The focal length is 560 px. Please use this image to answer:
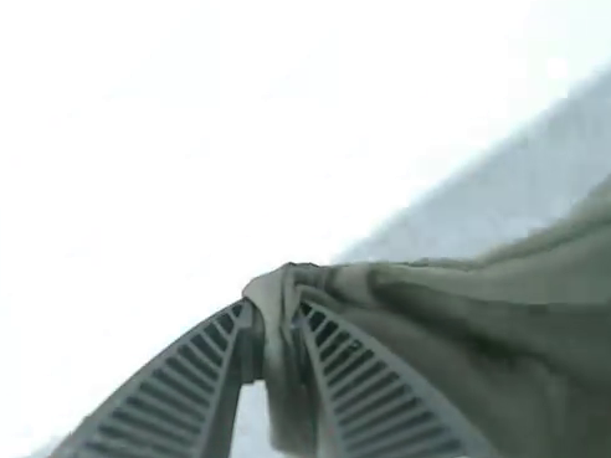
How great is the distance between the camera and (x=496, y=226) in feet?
1.580

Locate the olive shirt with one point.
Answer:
(533, 329)

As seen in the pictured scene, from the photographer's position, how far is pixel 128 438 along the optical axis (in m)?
0.087

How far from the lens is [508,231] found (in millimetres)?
475

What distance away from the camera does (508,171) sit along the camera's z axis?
0.512m

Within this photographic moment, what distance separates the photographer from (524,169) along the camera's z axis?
19.96 inches

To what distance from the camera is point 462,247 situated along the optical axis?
0.482m

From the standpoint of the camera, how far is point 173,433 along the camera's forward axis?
0.290ft
